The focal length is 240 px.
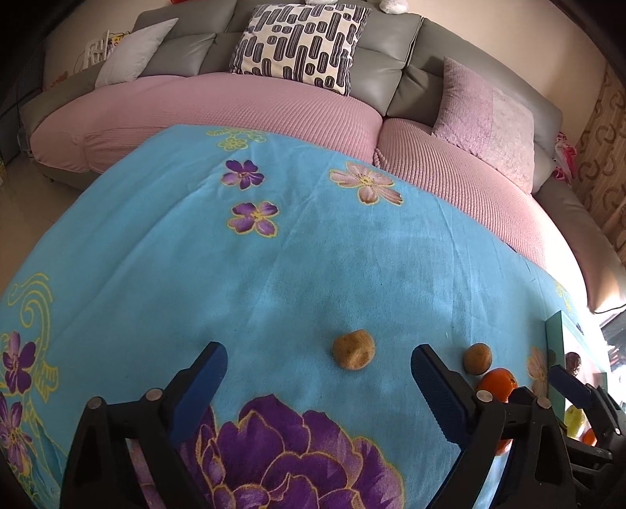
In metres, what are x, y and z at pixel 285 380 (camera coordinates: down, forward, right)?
(0.058, 0.123, -0.018)

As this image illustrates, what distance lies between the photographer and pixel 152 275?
0.435 feet

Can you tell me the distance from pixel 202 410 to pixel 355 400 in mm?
86

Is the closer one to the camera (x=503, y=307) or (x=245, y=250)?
(x=245, y=250)

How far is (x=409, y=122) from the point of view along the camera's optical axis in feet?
2.031

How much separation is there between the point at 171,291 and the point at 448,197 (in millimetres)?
393

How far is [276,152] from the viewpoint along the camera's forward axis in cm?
24.5

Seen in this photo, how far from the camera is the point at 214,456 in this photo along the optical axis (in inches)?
3.43

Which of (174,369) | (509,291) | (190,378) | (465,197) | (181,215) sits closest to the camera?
(190,378)

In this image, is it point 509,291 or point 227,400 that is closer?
point 227,400

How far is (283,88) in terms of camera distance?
450 millimetres

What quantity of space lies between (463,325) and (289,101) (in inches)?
19.69

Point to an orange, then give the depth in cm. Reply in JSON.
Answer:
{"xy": [499, 385], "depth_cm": 12.5}

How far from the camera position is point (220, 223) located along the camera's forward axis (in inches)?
6.75

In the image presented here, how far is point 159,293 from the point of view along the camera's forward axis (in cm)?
12.8

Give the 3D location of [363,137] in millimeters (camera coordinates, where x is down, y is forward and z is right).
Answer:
(-268, 404, 89)

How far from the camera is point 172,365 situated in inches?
4.25

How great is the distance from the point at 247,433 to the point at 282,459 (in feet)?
0.074
